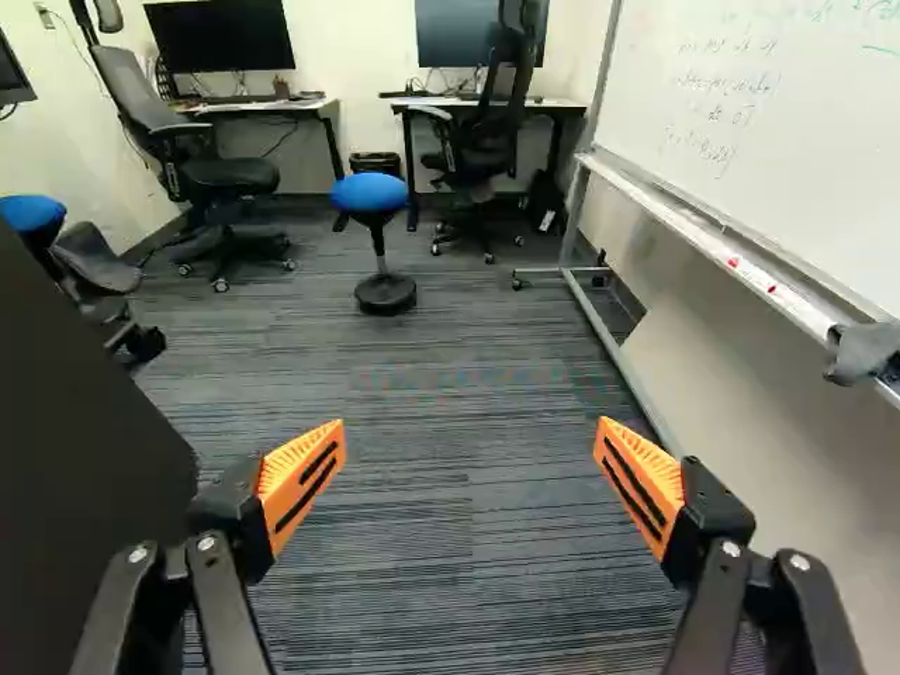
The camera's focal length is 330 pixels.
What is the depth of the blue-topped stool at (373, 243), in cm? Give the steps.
True size: about 61.5 cm
Edge pixels: (368, 173), (379, 314)
Apparent size = sqrt((379 - 368)^2 + (314 - 173)^2) = 141 px
Distance from the camera = focal length * true size / apparent size = 330 * 61.5 / 141 = 143.9 cm
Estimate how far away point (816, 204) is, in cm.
57.7
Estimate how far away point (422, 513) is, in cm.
96.5
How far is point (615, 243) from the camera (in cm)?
183.3
